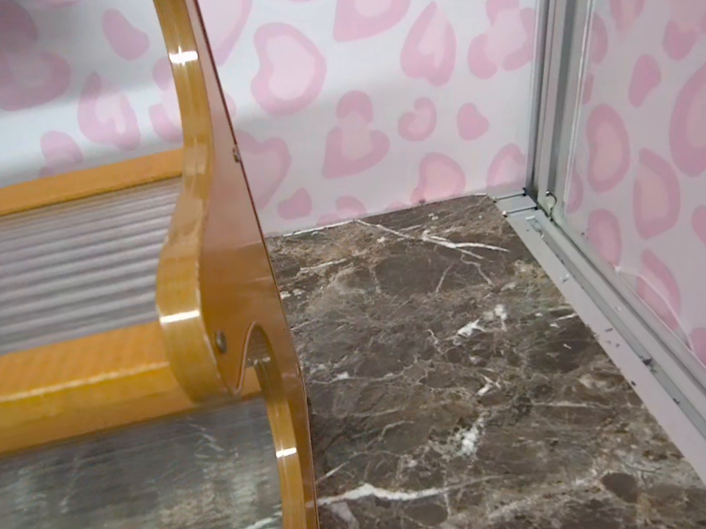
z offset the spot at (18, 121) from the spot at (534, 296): 89 mm
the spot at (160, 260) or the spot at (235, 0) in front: the spot at (160, 260)
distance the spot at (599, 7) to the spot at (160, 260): 449 mm
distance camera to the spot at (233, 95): 484 mm
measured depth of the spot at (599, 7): 440 mm
